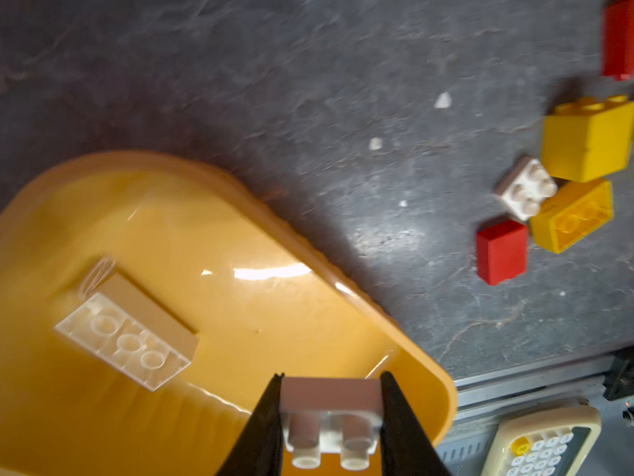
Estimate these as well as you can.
If a grasp were aimed at the exact centre of this view, on which side of the gripper would the large yellow plastic brick at (591,127) be, right or left? right
If you slide a card upward over the picture from the bottom, which of the large yellow plastic brick at (591,127) or the red lego at (503,240) disappears later? the large yellow plastic brick
